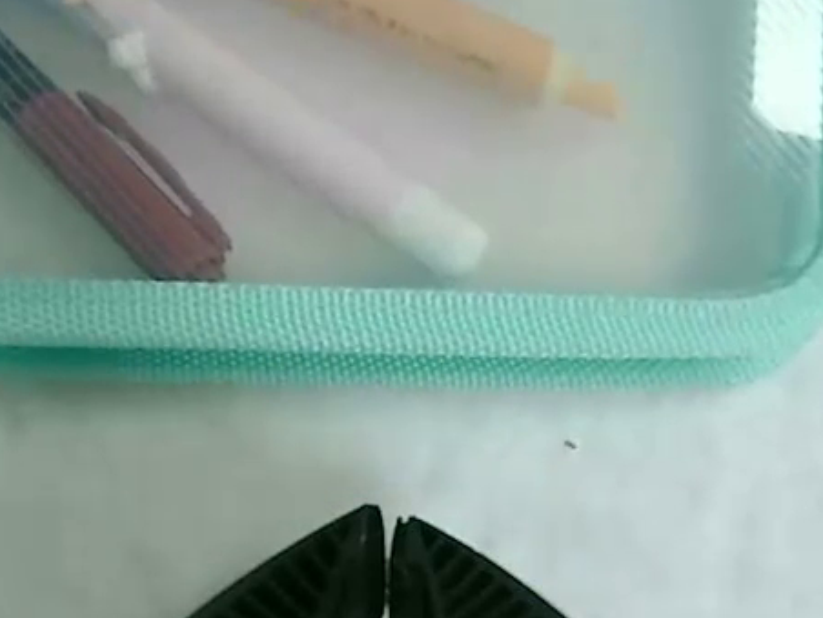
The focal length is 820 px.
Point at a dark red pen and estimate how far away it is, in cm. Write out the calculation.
Pixel: (86, 141)
Opposite edges: (37, 153), (94, 99)
Size in pixels = sqrt((94 - 37)^2 + (153 - 99)^2) = 79 px
Actual size ≈ 1.5 cm
Distance from the camera = focal length * actual size / size in pixels = 820 * 1.5 / 79 = 15.6 cm
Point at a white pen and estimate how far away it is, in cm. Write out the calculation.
Pixel: (153, 44)
Opposite edges: (257, 151), (294, 99)
Size in pixels = sqrt((294 - 257)^2 + (151 - 99)^2) = 64 px
Actual size ≈ 1.2 cm
Distance from the camera = focal length * actual size / size in pixels = 820 * 1.2 / 64 = 15.4 cm
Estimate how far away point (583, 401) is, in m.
0.159
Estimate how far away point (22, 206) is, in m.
0.154
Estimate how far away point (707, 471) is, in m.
0.163
